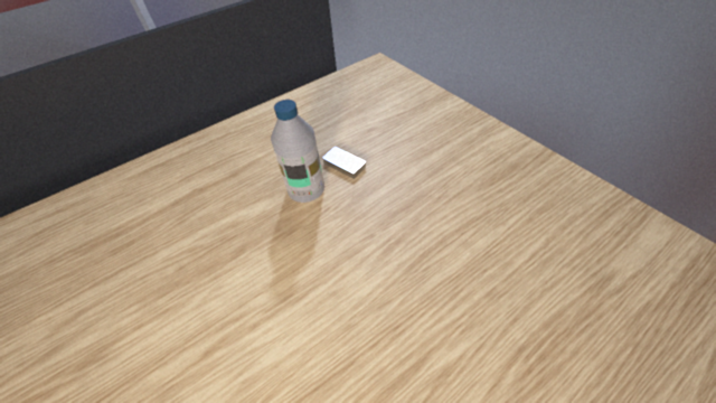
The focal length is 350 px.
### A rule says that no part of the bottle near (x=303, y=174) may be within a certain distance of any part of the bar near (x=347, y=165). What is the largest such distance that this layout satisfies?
approximately 3 centimetres

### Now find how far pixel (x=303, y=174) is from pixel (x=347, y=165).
approximately 10 centimetres

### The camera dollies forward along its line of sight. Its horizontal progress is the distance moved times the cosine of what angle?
approximately 50 deg

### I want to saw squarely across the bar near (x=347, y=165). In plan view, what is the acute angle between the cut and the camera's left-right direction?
approximately 49 deg

